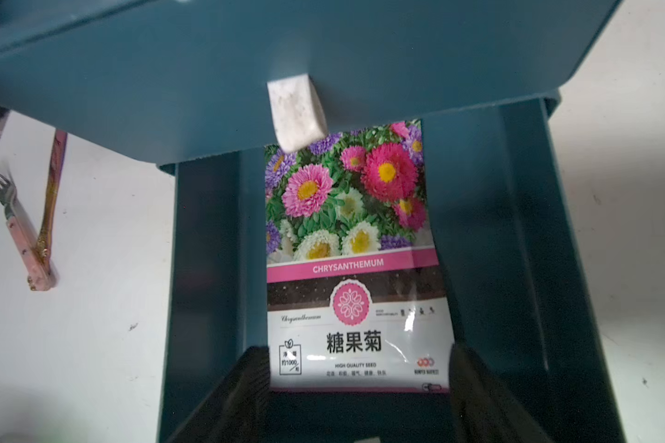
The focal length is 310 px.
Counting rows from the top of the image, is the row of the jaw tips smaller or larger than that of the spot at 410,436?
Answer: smaller
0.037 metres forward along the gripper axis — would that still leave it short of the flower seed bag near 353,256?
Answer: yes
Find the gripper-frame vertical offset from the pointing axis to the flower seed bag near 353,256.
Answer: down: 0.026 metres
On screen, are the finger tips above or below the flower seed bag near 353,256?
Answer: below
